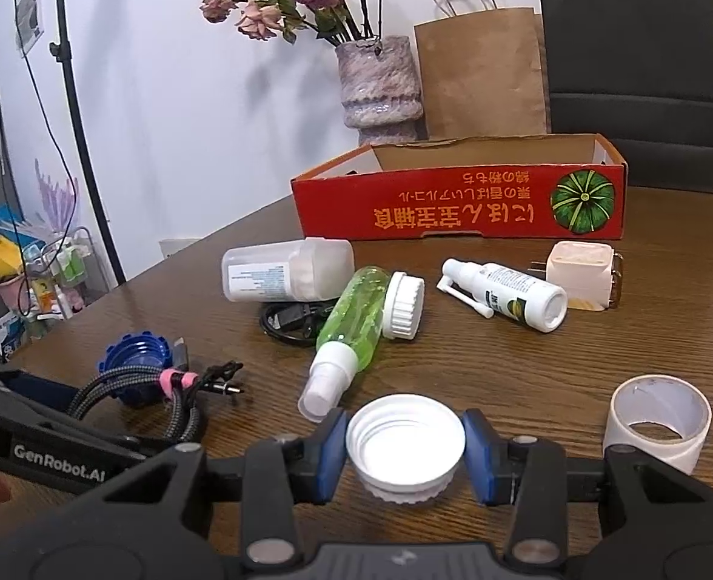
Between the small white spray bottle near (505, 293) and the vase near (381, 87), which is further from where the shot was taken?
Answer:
The vase, I'd say.
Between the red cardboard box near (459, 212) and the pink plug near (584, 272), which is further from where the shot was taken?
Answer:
The red cardboard box, I'd say.
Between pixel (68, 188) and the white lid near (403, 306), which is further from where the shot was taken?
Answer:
Pixel (68, 188), I'd say.
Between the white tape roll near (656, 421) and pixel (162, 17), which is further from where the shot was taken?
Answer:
Pixel (162, 17), I'd say.
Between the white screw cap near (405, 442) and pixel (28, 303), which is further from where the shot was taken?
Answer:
Pixel (28, 303), I'd say.
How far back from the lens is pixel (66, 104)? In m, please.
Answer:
I'd say 1.399 metres.
